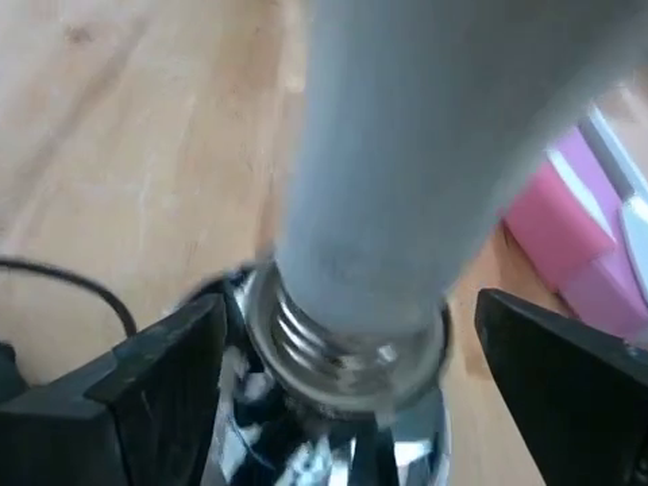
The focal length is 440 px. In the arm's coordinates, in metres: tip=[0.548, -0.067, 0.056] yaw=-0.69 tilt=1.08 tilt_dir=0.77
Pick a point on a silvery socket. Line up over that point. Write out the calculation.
Silvery socket: pixel (342, 358)
Where the gripper would land: (306, 397)
Error right in the picture: about -0.002 m
Error up in the picture: about -0.010 m (measured in the arm's xy plane; from this camera angle, the point appears above the landing spot)
Picture right, in the arm's axes = (cos(yaw), sin(yaw)) = (cos(-0.69), sin(-0.69)) = (0.771, -0.637)
Picture up, in the arm's axes = (-sin(yaw), cos(yaw)) = (0.637, 0.771)
Move = error right * picture right + error up * picture up = -0.002 * (0.771, -0.637) + (-0.010) * (0.637, 0.771) = (-0.008, -0.006) m
Target = tip + move = (0.548, -0.067) + (-0.008, -0.006) = (0.540, -0.073) m
Length of the move = sqrt((-0.008)^2 + (-0.006)^2) = 0.010 m
Lined up to begin with (within 0.02 m)? 0.010 < 0.02, so yes
